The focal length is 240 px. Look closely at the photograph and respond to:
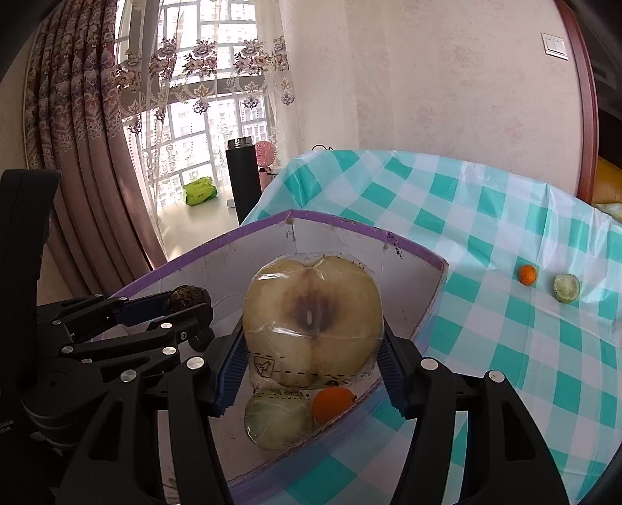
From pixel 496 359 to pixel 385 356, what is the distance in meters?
0.24

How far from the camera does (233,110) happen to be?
1.00 m

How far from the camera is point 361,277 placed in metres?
0.11

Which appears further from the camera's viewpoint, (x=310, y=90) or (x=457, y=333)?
(x=310, y=90)

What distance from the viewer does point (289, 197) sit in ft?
1.27

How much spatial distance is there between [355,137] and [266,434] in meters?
0.87

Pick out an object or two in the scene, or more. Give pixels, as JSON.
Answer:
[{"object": "green fruit slice", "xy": [566, 288]}]

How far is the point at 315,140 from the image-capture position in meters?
0.94

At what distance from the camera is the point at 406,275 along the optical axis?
0.836ft

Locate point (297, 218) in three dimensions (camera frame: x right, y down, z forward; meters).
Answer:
(-0.022, -0.059, 0.349)

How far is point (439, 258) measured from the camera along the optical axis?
20.5 cm

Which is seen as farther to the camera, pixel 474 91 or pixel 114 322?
pixel 474 91

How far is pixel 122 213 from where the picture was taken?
523mm

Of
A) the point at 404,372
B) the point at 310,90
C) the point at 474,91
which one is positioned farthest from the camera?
the point at 310,90

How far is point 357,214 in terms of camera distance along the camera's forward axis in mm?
397

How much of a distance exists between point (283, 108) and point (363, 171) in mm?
749

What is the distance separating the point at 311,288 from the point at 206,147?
1.22 meters

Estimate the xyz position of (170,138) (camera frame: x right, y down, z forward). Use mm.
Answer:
(-595, -501, 781)
